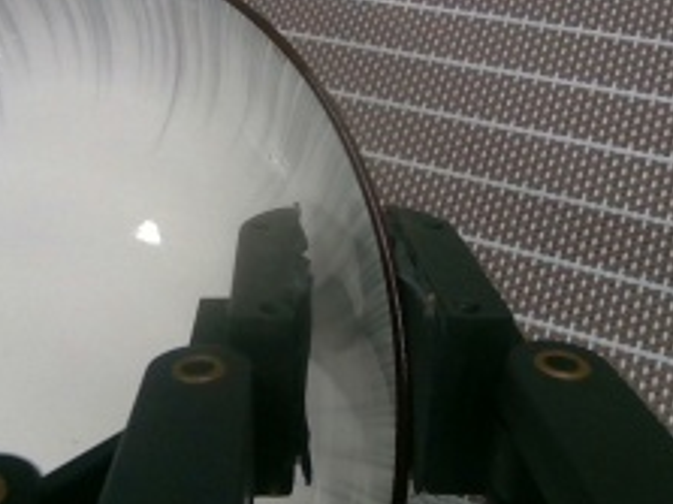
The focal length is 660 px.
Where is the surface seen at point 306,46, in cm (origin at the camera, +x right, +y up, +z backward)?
(-0.7, 4.9, -15.4)

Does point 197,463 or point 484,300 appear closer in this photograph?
point 197,463

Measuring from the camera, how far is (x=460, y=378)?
0.256 ft

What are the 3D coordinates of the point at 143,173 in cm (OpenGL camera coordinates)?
(-3.9, 1.6, -13.0)

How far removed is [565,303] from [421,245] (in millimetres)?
50

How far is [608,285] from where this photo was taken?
129 mm

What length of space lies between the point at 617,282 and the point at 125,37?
10.4cm

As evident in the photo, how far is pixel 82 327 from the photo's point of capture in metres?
0.128

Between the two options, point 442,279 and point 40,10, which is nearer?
point 442,279

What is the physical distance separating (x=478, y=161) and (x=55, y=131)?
0.091m

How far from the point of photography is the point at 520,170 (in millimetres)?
137

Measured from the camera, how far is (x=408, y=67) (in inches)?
5.80

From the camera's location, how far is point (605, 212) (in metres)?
0.132

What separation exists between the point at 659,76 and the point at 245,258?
99 mm

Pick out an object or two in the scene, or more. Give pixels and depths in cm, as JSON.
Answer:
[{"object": "striped mat", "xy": [668, 46], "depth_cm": 13.9}]

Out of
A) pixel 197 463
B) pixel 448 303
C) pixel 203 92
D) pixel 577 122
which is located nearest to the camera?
pixel 197 463

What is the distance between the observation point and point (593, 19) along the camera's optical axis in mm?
143

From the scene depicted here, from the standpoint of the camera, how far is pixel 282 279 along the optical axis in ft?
0.279
